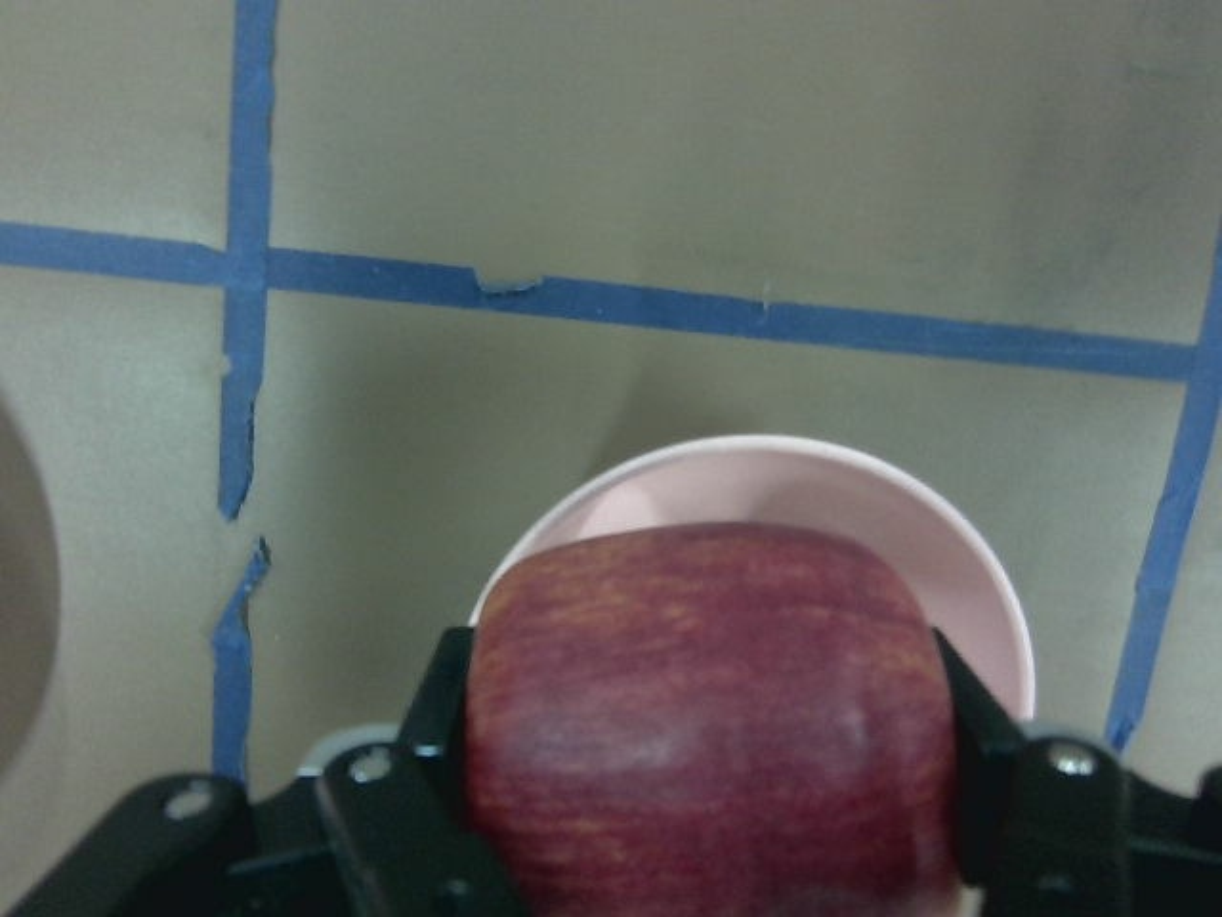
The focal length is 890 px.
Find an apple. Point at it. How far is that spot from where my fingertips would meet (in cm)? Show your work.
Where the fingertips would meet: at (690, 671), depth: about 15.9 cm
Apple: at (711, 734), depth: about 11.2 cm
Ahead = object depth - fingertip depth = 11.2 - 15.9 = -4.7 cm
Right of the fingertips: about -0.1 cm
Down from the fingertips: about -0.4 cm
Distance = sqrt(ahead^2 + right^2 + down^2) = sqrt((-4.7)^2 + (-0.1)^2 + (-0.4)^2) = 4.7 cm
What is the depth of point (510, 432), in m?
0.22
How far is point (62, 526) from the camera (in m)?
0.22
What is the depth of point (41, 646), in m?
0.23
